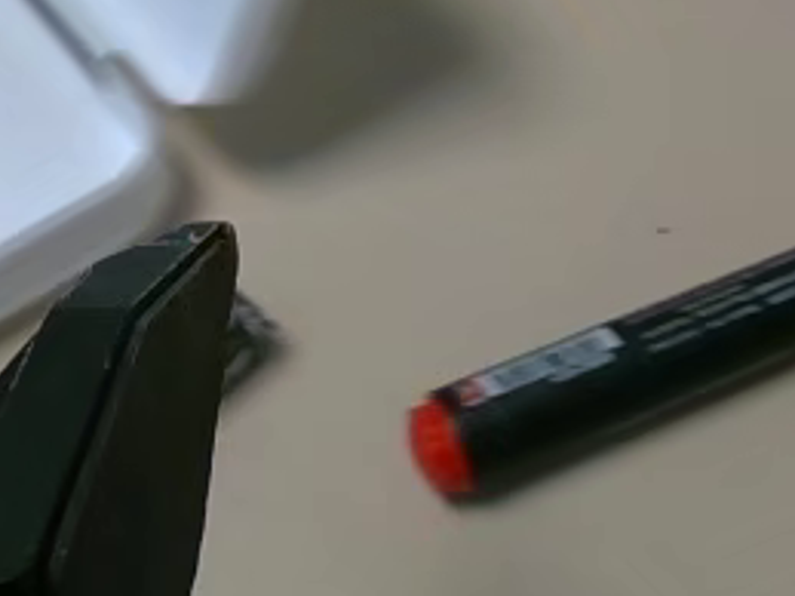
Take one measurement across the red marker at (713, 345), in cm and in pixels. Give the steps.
True span: about 1.9 cm
Edge pixels: (689, 290), (732, 389)
Span in the image = sqrt((732 - 689)^2 + (389 - 290)^2) = 108 px
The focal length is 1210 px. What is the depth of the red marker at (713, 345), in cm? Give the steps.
Distance from the camera = focal length * true span / span in the image = 1210 * 1.9 / 108 = 21.3 cm
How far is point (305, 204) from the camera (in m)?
0.24
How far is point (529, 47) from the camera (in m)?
0.27
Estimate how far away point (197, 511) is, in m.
0.10
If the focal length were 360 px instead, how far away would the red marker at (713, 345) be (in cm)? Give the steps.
Distance from the camera = focal length * true span / span in the image = 360 * 1.9 / 108 = 6.3 cm
